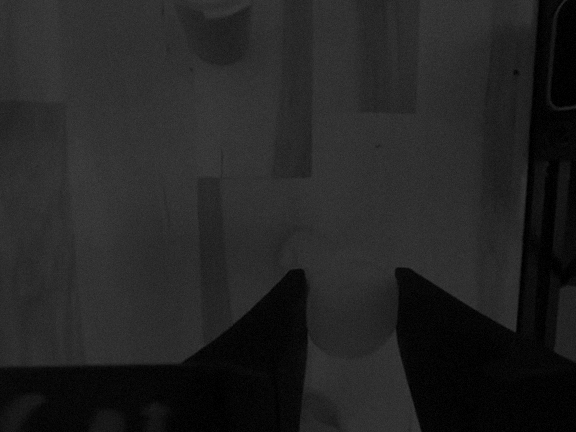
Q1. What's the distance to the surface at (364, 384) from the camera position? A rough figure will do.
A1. Roughly 17 cm.

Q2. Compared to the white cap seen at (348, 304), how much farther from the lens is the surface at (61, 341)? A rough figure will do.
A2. 6 cm, approximately.

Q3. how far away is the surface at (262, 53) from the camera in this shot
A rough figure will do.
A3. That's 15 cm.

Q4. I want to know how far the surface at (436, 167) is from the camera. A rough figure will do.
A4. I'd estimate 16 cm.

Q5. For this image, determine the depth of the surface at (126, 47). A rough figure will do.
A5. That's 14 cm.

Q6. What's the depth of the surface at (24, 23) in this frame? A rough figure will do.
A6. It's 13 cm away.

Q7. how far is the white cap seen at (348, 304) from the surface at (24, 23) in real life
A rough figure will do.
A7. Roughly 14 cm in a straight line.

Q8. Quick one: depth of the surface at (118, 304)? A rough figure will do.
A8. 15 cm or so.

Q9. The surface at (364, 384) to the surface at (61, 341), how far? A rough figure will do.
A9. Looks like 12 cm.

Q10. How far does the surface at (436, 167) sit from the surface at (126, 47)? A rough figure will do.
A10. It's about 13 cm.

